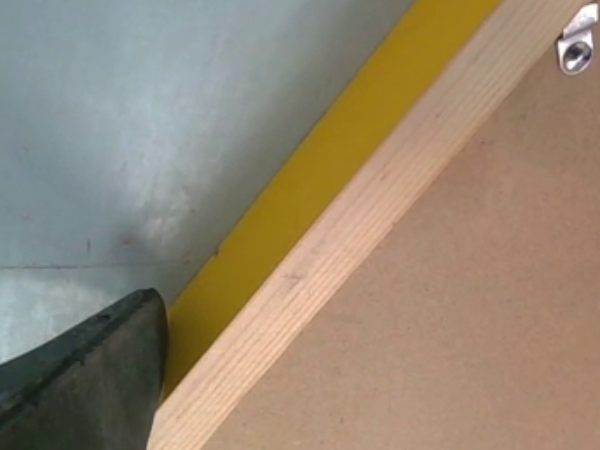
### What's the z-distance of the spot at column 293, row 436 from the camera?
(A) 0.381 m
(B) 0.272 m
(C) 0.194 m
C

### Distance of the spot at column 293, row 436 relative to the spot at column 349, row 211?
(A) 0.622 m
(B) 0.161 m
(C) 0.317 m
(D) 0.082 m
D

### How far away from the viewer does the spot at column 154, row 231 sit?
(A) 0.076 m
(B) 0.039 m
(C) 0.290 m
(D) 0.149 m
D

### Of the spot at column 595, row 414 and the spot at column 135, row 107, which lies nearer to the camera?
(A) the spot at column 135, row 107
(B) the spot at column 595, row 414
A

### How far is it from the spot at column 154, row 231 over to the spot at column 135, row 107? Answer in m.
0.027 m

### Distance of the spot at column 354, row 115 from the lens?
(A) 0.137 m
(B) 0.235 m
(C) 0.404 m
A

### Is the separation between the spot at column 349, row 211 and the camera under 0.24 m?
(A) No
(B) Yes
B

